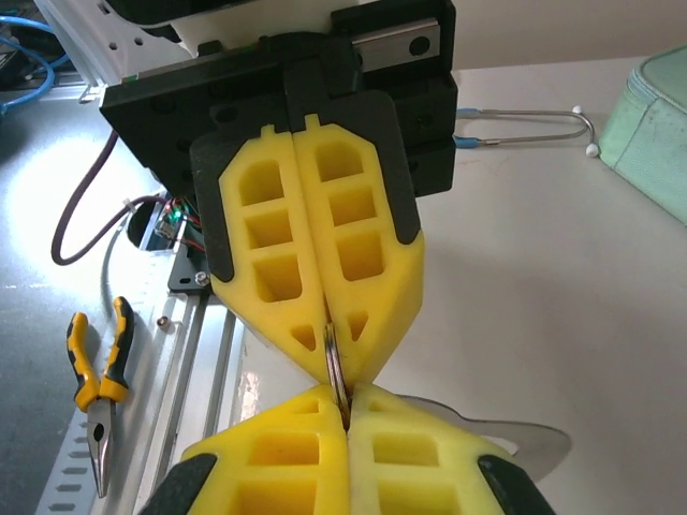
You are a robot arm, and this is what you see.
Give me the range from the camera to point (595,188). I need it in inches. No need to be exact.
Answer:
17
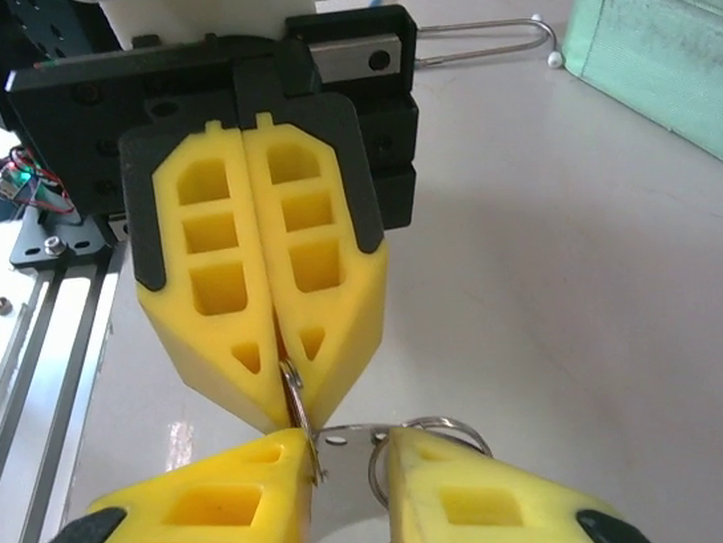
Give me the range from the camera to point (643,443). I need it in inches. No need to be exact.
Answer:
10
